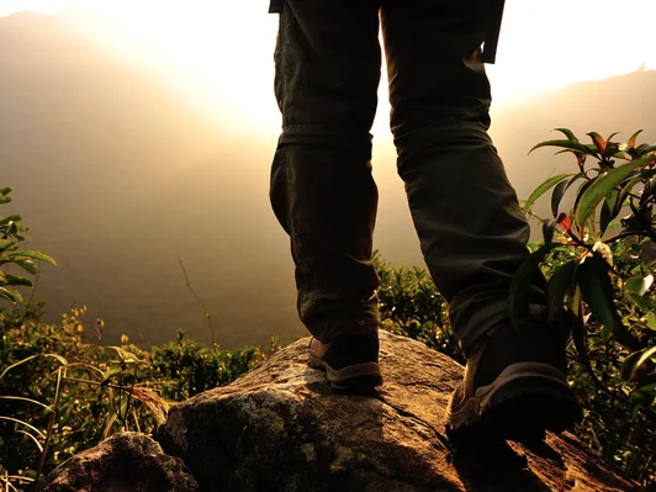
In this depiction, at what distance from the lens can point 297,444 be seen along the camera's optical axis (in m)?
1.17

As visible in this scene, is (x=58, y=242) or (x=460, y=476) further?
(x=58, y=242)

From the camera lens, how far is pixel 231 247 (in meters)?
35.9

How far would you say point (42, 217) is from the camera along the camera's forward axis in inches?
1502

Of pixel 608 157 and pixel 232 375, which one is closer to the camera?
pixel 608 157

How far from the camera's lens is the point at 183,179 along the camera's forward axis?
4484 centimetres

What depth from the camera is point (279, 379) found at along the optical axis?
1552 mm

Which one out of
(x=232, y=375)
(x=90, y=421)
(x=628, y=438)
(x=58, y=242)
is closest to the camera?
(x=628, y=438)

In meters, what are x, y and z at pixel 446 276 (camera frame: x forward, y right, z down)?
(1.12, 0.26, 0.07)

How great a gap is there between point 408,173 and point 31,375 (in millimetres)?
2007

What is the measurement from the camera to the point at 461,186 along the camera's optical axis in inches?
45.7

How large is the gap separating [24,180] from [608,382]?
48.1 m

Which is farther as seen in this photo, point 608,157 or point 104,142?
point 104,142

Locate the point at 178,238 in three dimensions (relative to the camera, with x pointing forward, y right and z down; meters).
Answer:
(36.24, -10.60, -0.52)

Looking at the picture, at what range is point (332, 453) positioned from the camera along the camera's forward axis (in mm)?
1137

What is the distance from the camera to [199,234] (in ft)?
121

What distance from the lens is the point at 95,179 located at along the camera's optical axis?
45.2 metres

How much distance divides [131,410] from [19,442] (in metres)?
0.51

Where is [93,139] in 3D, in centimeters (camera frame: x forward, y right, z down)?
(4995, -2300, -1039)

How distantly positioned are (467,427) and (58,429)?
69.4 inches

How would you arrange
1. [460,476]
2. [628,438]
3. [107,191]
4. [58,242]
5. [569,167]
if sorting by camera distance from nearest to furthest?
[460,476], [628,438], [569,167], [58,242], [107,191]

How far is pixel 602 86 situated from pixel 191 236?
1043 inches

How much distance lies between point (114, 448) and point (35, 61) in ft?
229
